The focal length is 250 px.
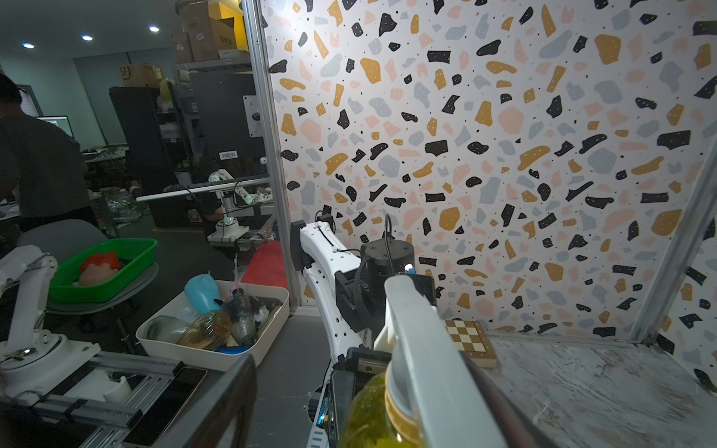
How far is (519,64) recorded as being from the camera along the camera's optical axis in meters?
0.567

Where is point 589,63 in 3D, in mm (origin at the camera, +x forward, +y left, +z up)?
(542, -512, 321)

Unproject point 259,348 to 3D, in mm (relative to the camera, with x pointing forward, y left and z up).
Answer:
(632, 237, -296)

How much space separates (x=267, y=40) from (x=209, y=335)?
0.690 metres

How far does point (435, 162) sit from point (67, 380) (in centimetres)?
105.9

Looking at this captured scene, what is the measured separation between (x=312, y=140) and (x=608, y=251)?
2.721 feet

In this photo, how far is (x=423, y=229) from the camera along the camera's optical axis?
2.382ft

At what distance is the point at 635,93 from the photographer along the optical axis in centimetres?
54.3

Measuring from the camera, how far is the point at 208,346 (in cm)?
63.1

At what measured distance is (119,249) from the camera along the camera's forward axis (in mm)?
1196

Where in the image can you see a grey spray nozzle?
(427,360)

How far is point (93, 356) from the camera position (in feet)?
2.215

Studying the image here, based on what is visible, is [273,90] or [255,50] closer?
[255,50]

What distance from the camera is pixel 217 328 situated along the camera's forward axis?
25.35 inches

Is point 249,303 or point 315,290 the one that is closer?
point 315,290

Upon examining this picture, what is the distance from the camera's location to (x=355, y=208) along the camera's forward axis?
0.734 meters

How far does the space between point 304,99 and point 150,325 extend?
711 mm

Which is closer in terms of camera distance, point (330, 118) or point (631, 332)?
point (330, 118)
